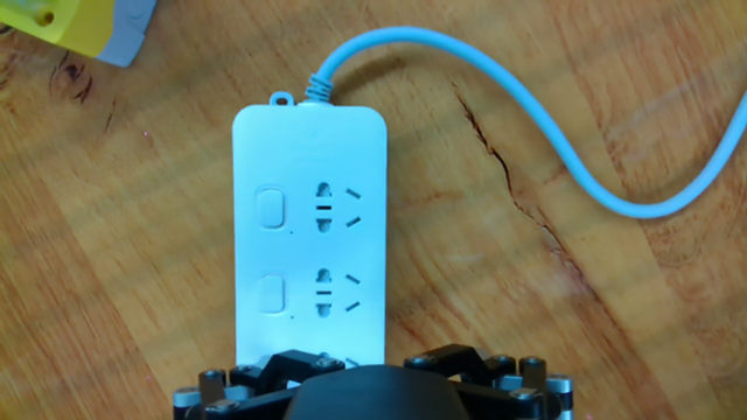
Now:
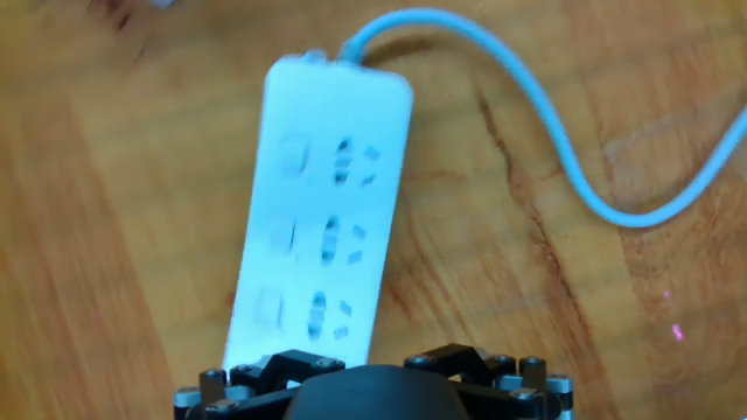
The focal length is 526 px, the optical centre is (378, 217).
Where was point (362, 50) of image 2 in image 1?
[330, 82]
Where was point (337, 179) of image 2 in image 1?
[321, 226]
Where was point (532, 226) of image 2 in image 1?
[544, 234]
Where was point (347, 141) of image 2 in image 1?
[324, 185]
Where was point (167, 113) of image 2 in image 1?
[141, 183]
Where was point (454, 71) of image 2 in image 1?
[431, 85]
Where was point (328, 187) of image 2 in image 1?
[312, 236]
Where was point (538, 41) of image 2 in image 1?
[516, 36]
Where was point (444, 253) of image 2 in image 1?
[454, 278]
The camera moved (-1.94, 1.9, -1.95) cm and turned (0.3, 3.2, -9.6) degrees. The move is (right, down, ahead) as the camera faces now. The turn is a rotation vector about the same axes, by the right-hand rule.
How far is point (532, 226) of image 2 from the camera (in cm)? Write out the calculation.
In image 1: (544, 234)
Lens distortion: small
With the camera's turn undone = (544, 234) rotated by (-0.3, -3.2, 9.6) degrees = (507, 261)
Parallax in y = 261 - 226 = 35 px
Pixels from centre = 261 - 217 = 44 px
Depth = (focal length * move down - pixels from centre * move ahead) / parallax = (526 * 1.9 - 44 * (-1.95)) / 35 = (999.4 - (-85.8)) / 35 = 1085.2 / 35 = 31.0 cm
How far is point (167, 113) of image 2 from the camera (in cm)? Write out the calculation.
In image 1: (141, 183)
Lens distortion: small
With the camera's turn undone = (141, 183) rotated by (-0.3, -3.2, 9.6) degrees = (114, 142)
Parallax in x = 114 - 167 = -53 px
Pixels from centre = 114 - 378 = -264 px
Depth = (focal length * move right - pixels from centre * move ahead) / parallax = (526 * (-1.94) - (-264) * (-1.95)) / (-53) = (-1020.44 - 514.8) / (-53) = -1535.24 / (-53) = 29.0 cm
